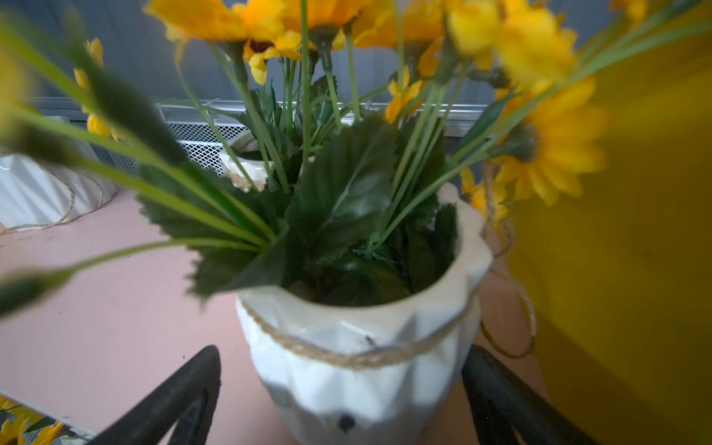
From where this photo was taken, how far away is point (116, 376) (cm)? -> 13.1
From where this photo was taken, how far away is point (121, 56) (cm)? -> 39.8
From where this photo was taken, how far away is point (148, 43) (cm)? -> 37.4
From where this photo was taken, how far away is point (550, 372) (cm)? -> 12.1
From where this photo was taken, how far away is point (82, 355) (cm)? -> 14.1
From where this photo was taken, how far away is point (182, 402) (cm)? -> 7.1
